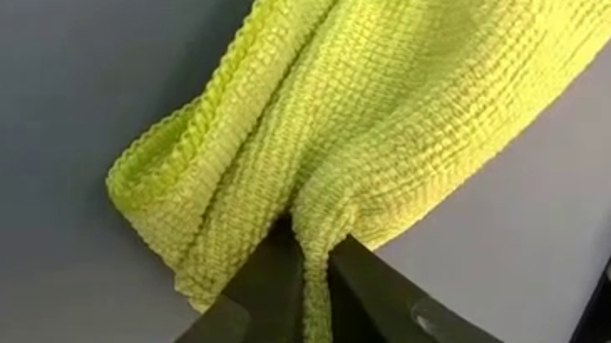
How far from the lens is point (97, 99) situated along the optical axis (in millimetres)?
85

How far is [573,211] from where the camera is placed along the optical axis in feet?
0.965

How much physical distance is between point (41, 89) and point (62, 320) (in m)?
0.043

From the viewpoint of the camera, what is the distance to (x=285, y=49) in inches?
4.05

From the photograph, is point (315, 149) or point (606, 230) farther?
point (606, 230)

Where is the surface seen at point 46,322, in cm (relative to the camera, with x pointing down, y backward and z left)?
(2.6, -9.2, 4.6)

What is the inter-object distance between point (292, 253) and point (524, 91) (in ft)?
0.180

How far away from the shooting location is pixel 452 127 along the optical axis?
10.2cm

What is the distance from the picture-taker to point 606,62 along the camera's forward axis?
24.8cm

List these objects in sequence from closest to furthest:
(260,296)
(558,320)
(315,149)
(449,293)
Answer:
(260,296) < (315,149) < (449,293) < (558,320)

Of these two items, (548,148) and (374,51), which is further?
(548,148)

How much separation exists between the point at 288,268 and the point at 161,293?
37mm

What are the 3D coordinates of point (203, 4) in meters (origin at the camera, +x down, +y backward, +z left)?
(-0.030, -0.094, 0.018)

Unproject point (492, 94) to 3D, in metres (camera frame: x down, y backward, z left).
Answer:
(-0.014, -0.103, -0.034)

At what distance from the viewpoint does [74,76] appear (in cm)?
8.1

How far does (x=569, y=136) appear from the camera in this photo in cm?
24.8

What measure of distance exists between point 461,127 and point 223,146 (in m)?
0.044

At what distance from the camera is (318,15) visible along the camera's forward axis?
10.7 cm

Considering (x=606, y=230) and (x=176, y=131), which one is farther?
(x=606, y=230)

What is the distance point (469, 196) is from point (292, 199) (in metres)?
0.110

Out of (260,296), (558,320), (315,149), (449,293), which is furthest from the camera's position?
(558,320)

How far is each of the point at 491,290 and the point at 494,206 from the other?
0.165ft

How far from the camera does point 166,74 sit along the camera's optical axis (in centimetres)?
9.3
